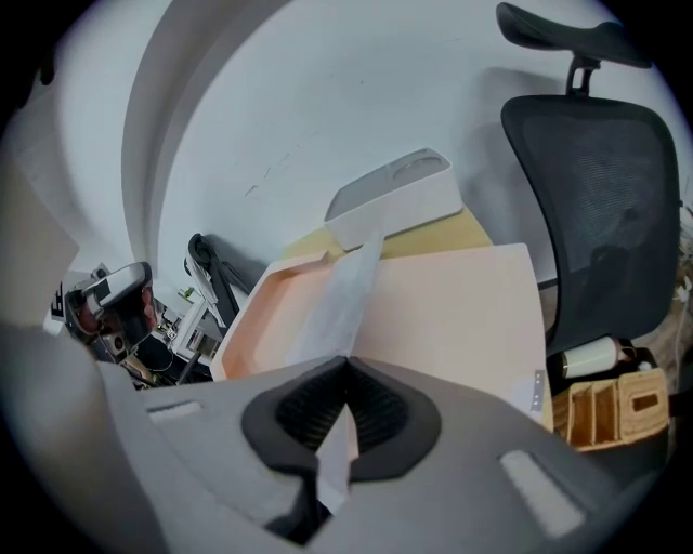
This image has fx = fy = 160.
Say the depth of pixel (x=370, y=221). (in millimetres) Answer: ~300 millimetres.
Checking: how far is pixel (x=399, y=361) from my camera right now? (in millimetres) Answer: ~173 millimetres.
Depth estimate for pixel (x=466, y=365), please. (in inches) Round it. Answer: ~5 inches.
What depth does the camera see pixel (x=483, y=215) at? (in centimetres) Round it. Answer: ~41 centimetres.
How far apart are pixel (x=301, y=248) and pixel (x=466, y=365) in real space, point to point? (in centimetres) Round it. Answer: ~56 centimetres.
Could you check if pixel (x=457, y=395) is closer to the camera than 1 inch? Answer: No.
